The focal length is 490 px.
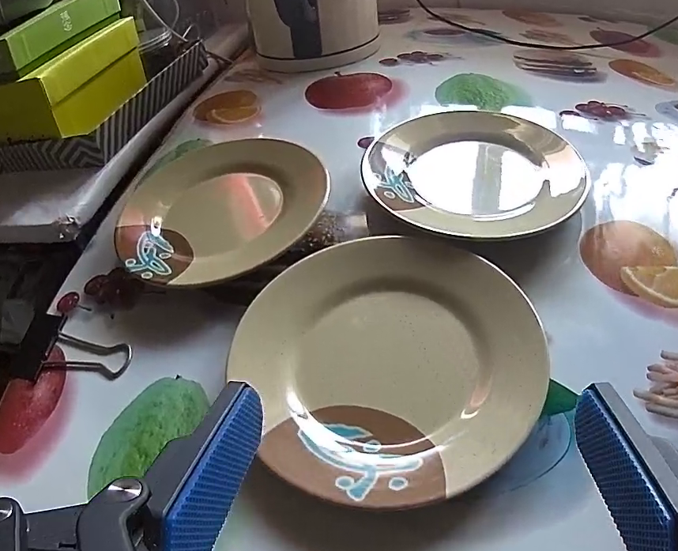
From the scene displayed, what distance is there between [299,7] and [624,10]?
511 mm

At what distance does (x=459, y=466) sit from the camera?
0.177 metres

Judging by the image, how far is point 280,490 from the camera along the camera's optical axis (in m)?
0.192

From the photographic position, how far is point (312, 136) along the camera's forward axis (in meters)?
0.382

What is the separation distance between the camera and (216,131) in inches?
16.15

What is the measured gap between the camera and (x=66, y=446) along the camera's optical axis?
0.218 meters

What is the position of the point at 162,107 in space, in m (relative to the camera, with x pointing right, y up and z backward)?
(-0.198, 0.179, -0.485)

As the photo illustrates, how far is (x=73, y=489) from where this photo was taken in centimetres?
20.0

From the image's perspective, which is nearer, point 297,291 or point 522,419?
point 522,419

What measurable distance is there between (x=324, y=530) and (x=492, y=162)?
25.4 centimetres

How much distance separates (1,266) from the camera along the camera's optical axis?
2.233 feet

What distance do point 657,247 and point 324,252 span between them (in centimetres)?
20.2

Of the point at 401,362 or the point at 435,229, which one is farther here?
the point at 435,229

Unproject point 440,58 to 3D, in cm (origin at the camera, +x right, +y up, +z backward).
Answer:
(10.3, 23.1, -47.4)

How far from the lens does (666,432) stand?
0.572 ft

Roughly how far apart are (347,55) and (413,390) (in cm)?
39.0
